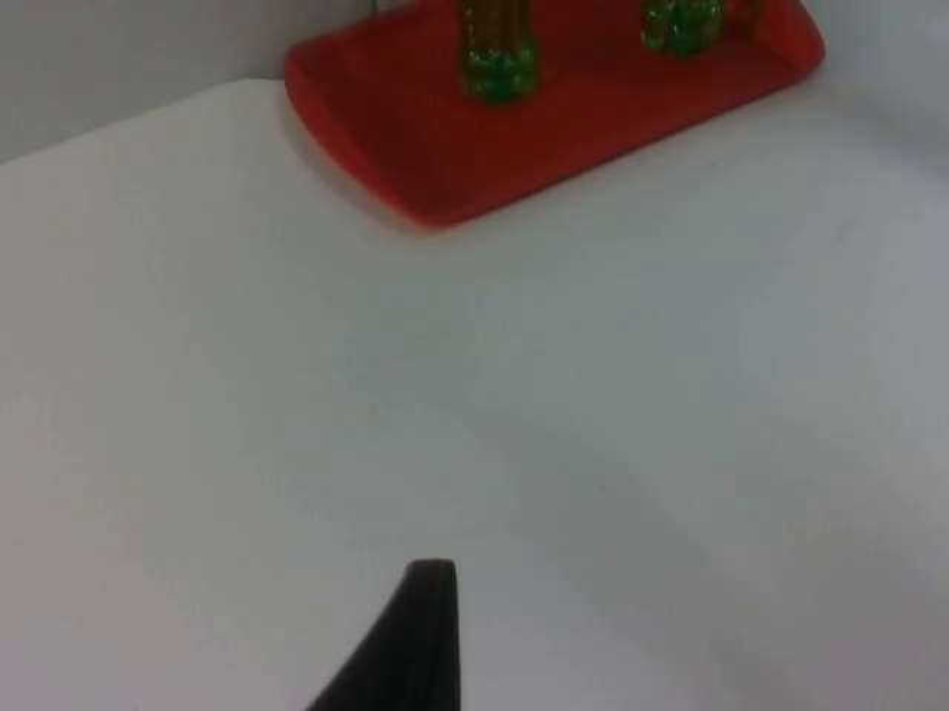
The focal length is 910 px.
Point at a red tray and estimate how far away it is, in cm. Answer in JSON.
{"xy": [374, 89], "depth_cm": 70.8}
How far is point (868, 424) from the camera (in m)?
0.485
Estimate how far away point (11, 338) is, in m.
0.566
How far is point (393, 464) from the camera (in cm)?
48.7
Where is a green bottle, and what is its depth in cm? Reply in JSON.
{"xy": [676, 25], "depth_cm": 69.3}
